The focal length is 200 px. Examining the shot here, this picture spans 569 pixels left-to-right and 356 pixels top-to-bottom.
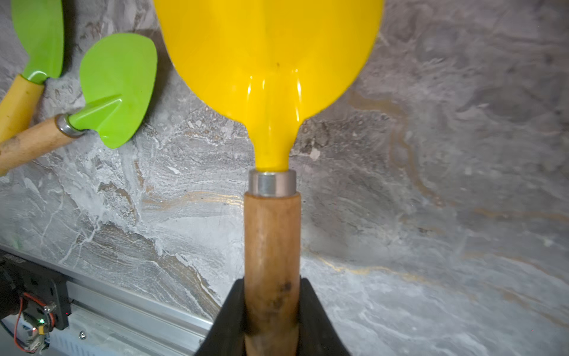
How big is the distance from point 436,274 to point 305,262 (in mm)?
77

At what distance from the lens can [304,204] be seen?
5.24 inches

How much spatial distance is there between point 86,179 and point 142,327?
15.7 centimetres

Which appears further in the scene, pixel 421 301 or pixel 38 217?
pixel 38 217

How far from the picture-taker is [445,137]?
103 millimetres

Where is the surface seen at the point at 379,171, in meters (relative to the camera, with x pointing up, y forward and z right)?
(0.002, 0.116, 0.062)

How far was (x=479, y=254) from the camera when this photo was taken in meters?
0.108

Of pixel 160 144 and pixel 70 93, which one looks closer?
pixel 160 144

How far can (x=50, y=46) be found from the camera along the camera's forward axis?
17.0 centimetres

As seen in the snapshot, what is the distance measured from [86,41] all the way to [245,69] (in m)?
0.193

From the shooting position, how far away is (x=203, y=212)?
0.161 m

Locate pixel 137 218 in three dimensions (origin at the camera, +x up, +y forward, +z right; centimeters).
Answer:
(-3.7, 18.6, -12.7)

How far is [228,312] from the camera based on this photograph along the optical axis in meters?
0.071

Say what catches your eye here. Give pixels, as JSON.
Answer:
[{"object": "shovel", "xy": [271, 61]}]

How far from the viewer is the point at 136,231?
0.622 ft

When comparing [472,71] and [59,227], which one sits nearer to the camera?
[472,71]

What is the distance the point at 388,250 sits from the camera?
0.121 m
